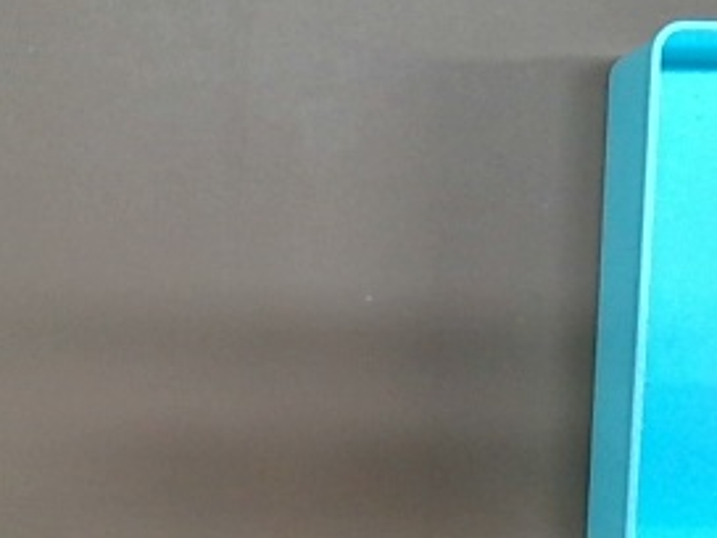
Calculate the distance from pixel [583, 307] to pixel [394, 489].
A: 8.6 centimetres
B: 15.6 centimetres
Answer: B
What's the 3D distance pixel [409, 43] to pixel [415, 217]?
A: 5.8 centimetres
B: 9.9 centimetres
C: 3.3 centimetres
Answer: B
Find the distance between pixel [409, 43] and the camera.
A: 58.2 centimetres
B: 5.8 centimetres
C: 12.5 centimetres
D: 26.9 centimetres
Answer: A
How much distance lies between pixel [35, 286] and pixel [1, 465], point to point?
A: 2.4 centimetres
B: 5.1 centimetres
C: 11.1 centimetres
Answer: C
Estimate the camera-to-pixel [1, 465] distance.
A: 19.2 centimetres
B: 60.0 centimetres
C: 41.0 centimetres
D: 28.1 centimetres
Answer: B
